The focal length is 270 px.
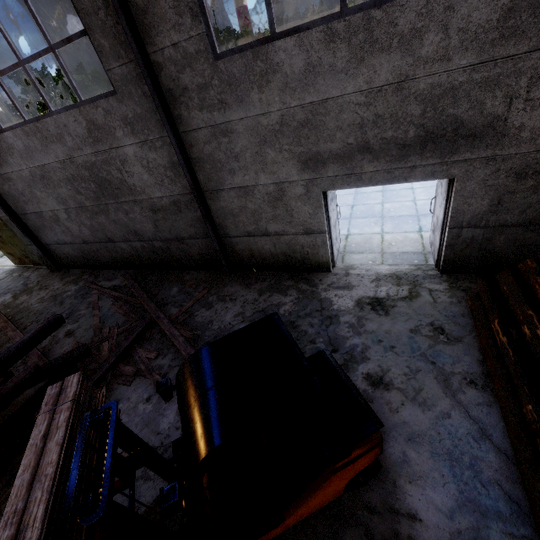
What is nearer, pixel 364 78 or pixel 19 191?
pixel 364 78

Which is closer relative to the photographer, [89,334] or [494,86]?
[494,86]

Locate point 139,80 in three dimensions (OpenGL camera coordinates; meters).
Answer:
(-2.61, 3.79, -5.40)

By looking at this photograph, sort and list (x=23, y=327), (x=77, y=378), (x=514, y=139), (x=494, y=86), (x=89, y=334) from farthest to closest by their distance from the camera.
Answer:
(x=23, y=327)
(x=89, y=334)
(x=514, y=139)
(x=494, y=86)
(x=77, y=378)

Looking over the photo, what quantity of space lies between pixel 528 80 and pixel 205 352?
5602 mm

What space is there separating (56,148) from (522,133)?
10.1 m

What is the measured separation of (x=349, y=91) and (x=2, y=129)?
9.20 m

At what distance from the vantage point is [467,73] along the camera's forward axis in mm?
3908

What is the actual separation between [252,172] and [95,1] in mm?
3924

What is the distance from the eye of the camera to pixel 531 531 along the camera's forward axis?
2869 millimetres

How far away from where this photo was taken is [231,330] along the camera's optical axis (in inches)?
244

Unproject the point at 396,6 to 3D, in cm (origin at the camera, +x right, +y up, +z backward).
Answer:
(174, 362, -371)

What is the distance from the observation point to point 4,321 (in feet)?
27.9

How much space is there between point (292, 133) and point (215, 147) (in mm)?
1720

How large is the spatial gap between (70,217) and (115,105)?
4714mm

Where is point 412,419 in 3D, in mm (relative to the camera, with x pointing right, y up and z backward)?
(2075, -2186, -3941)

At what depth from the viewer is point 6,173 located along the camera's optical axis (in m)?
8.45

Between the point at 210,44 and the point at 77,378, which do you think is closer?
the point at 77,378

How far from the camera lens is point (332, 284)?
661 cm

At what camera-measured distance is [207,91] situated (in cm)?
514

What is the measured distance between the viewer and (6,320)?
8.51 m

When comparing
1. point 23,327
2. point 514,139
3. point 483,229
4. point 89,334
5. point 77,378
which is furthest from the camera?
point 23,327

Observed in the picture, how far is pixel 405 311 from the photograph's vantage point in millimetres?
5473
